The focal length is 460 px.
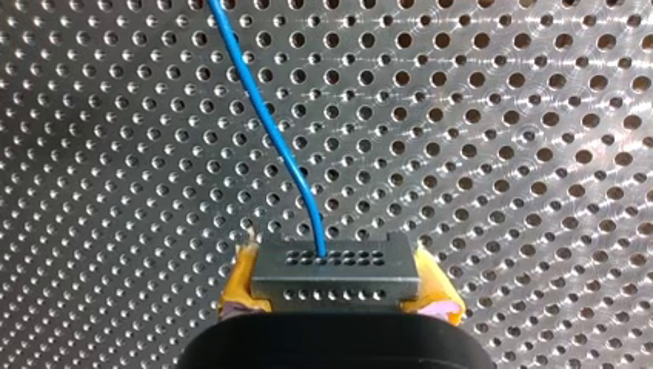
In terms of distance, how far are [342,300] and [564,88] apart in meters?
0.195

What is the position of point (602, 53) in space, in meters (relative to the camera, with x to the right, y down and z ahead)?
(0.138, -0.073, 0.234)

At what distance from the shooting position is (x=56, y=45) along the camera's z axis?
0.981ft

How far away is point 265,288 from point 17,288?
14.67 inches

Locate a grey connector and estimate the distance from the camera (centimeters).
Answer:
[334, 266], 11.7 centimeters

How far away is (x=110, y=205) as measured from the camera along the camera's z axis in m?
0.337

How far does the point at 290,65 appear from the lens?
27.0cm

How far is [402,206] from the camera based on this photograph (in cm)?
28.8

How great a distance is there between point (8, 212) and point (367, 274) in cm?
35.8

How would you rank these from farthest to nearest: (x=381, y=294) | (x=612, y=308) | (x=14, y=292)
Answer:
(x=14, y=292) > (x=612, y=308) > (x=381, y=294)

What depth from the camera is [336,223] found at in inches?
11.90

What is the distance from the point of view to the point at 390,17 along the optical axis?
0.828 ft

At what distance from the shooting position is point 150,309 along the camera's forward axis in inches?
14.43

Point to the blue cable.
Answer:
[262, 116]

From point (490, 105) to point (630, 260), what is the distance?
0.409 feet

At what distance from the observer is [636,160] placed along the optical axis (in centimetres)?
24.9

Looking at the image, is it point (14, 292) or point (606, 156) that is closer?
point (606, 156)

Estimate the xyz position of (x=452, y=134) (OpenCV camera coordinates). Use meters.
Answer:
(0.071, -0.036, 0.267)

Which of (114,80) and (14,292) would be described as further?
(14,292)
